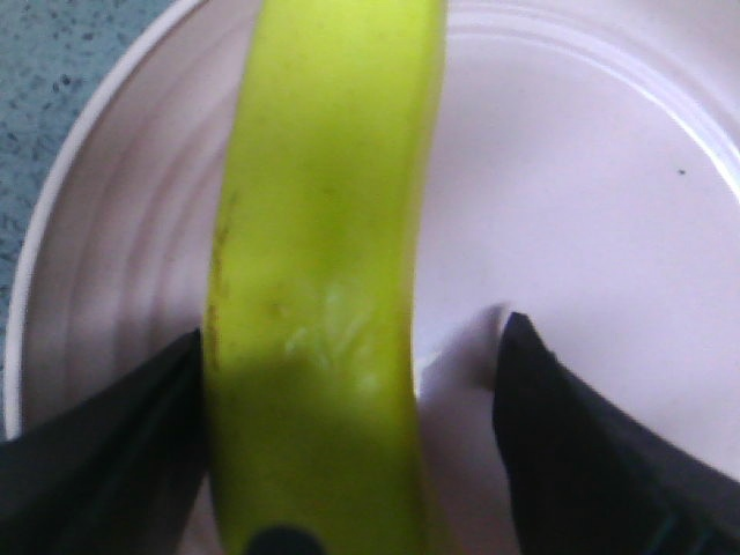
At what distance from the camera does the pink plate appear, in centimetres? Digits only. 14.6
